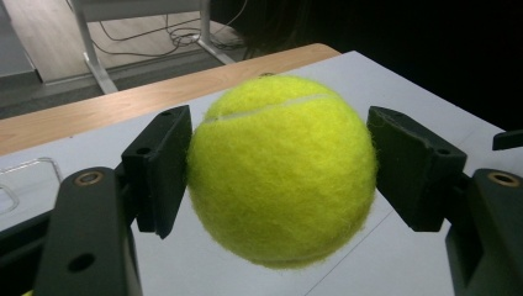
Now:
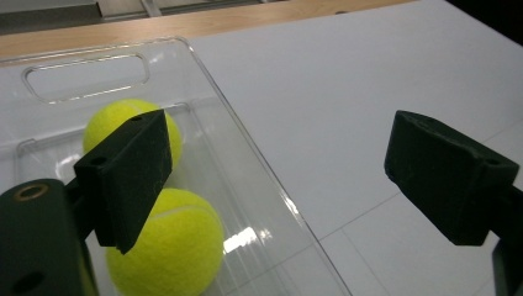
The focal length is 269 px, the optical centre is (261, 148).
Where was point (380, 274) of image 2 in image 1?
out of view
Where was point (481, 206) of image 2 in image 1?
on the gripper
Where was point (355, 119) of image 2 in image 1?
hidden
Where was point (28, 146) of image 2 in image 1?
out of view
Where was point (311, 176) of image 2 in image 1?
[220, 283]
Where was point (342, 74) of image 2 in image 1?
hidden
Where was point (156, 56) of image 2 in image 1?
[21, 179]
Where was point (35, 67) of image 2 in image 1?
out of view
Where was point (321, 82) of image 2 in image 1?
hidden
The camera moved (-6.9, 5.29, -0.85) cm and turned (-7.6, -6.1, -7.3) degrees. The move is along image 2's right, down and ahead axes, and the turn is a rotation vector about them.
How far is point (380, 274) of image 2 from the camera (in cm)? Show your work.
Match in image 1: out of view, so can't triangulate
Depth ≈ 20.5 cm
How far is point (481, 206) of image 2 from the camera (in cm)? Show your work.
Match in image 1: it moves with the camera, so can't triangulate
Depth ≈ 6.6 cm
